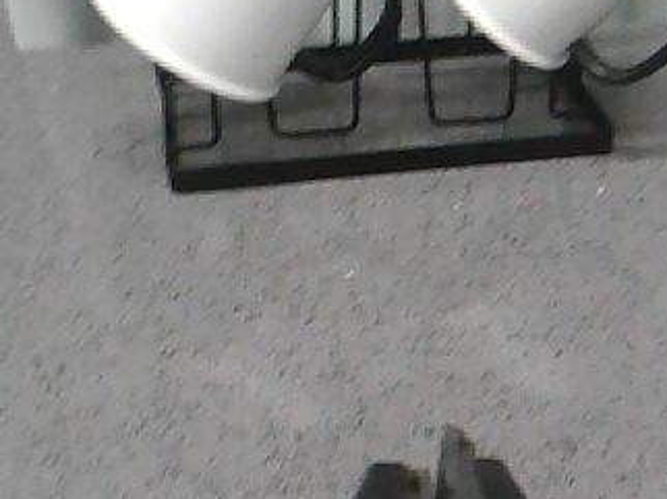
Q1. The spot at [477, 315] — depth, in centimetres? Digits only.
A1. 41.2

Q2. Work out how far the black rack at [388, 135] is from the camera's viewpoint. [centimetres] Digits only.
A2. 53.1

